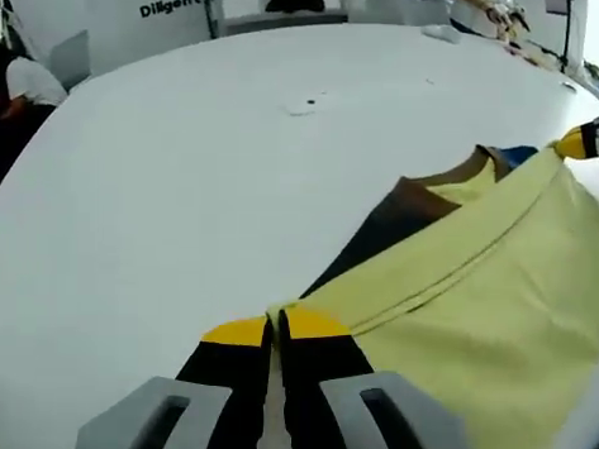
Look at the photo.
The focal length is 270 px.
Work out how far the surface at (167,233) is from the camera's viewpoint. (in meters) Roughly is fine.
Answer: roughly 0.17 meters
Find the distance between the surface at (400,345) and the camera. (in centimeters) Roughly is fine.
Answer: roughly 11 centimeters
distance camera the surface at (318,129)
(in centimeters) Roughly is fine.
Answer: roughly 25 centimeters
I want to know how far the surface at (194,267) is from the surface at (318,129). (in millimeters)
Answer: roughly 173 millimeters
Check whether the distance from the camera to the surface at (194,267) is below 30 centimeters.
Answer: yes
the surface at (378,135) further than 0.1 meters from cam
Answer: yes
